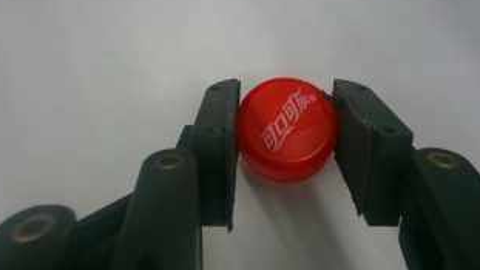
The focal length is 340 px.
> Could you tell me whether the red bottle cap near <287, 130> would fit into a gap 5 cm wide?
yes
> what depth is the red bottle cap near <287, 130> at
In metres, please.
0.082 m
